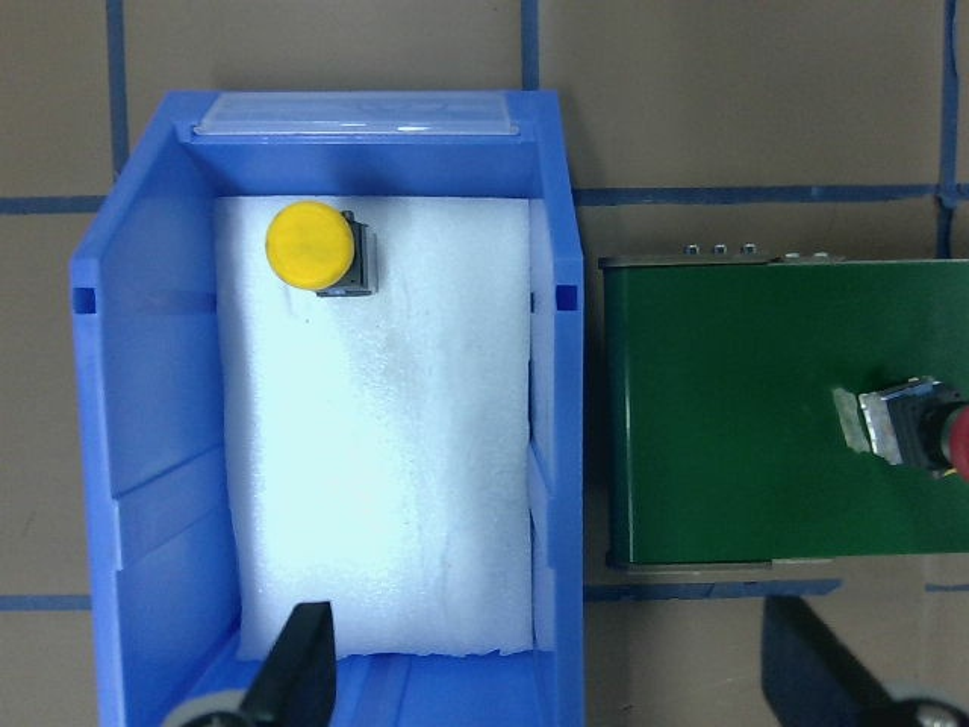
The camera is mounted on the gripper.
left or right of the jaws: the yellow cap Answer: left
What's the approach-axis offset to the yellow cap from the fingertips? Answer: 150 millimeters
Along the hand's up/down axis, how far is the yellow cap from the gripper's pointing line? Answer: 95 millimeters up
